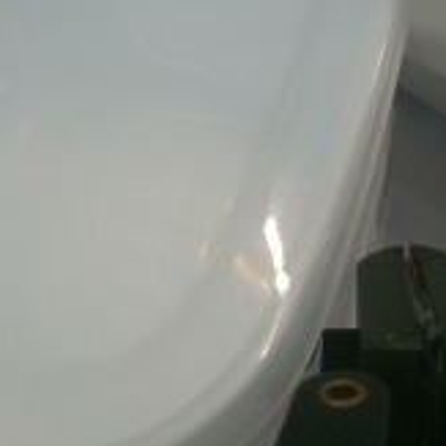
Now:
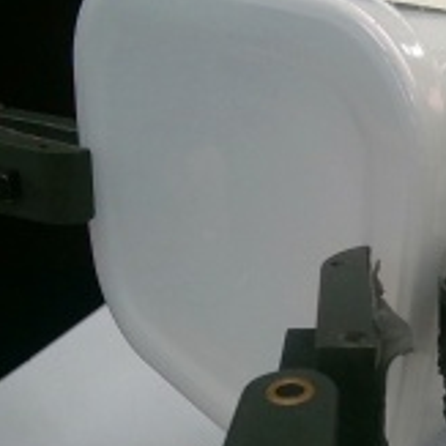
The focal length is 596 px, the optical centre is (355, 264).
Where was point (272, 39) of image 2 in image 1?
out of view
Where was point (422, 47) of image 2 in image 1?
out of view
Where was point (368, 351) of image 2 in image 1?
on the gripper
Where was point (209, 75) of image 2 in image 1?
out of view
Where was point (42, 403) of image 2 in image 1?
out of view
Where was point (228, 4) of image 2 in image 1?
out of view
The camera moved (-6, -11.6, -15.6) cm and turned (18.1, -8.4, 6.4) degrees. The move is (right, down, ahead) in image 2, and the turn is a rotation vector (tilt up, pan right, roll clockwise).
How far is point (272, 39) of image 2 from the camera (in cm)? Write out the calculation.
In image 1: out of view, so can't triangulate
Depth: about 12.4 cm
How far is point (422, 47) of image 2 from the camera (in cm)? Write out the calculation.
In image 1: out of view, so can't triangulate
Depth: about 10.4 cm
